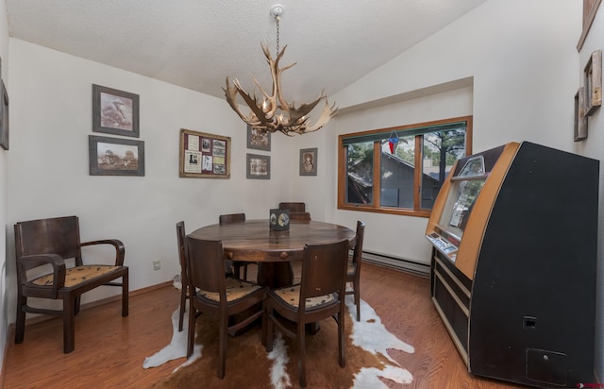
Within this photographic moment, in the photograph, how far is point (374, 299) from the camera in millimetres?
2717

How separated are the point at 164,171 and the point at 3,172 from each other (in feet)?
4.26

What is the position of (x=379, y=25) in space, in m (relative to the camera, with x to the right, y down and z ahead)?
(0.85, -1.84, 2.75)

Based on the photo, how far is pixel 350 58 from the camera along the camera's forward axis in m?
3.20

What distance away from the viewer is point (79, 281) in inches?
77.5

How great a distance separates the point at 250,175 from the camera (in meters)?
3.92

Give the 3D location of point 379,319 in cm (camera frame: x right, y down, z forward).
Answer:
(72, 115, 231)

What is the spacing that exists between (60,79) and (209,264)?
231 centimetres

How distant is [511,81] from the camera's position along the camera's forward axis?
2514 millimetres

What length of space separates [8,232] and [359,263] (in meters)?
2.99

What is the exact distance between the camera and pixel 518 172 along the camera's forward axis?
4.94ft

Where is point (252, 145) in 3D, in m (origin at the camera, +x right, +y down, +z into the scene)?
(-0.78, -0.76, 3.93)

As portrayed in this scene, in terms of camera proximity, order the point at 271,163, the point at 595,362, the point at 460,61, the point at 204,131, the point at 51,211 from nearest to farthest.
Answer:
the point at 595,362
the point at 51,211
the point at 460,61
the point at 204,131
the point at 271,163

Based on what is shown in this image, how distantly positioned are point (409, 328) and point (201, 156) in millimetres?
3037

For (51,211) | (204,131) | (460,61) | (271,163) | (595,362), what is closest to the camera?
(595,362)

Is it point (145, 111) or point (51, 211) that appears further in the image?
point (145, 111)

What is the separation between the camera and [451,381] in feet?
5.21

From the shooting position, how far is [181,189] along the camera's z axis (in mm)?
3170

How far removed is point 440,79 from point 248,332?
132 inches

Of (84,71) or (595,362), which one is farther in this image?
(84,71)

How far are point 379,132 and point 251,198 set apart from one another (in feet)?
7.31

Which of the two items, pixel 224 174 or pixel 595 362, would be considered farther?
pixel 224 174

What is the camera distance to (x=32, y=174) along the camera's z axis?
7.14 ft
